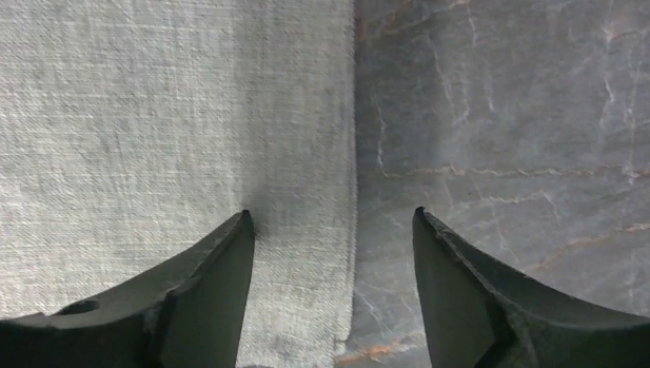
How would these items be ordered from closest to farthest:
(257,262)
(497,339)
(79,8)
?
1. (497,339)
2. (79,8)
3. (257,262)

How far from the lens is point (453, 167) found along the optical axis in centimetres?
15.5

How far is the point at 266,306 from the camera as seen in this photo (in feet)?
0.58

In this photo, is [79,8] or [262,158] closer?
[79,8]

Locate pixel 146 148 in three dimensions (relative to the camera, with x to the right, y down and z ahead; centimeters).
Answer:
(-5.4, -1.1, 13.9)

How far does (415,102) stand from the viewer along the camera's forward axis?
141 millimetres

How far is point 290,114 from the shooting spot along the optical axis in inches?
5.46

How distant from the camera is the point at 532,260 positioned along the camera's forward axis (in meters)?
0.18

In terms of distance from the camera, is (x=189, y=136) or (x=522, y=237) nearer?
(x=189, y=136)

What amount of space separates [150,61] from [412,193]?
3.66 inches

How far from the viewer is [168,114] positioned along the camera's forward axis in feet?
0.44

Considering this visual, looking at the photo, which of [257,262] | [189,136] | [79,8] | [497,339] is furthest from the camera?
[257,262]

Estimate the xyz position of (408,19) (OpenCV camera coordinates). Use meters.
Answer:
(0.024, -0.047, 0.128)

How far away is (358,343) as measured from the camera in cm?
19.4

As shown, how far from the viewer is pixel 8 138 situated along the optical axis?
133 mm

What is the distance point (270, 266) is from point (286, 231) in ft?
0.05

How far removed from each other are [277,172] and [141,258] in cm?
5.7

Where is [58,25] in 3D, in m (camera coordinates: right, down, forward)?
(-0.070, -0.041, 0.119)

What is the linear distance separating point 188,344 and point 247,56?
0.08 meters

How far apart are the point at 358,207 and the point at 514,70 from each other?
0.220 feet

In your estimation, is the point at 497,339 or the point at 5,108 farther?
the point at 5,108

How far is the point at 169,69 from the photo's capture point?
128 millimetres

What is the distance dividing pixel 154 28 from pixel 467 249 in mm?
99
